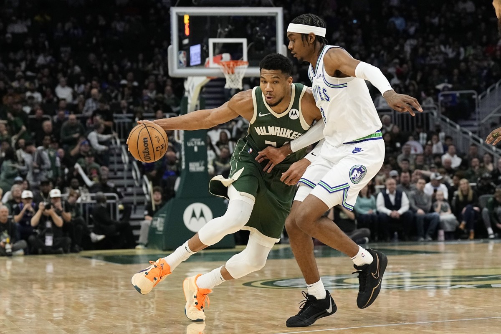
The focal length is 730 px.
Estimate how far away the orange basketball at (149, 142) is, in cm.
526.6
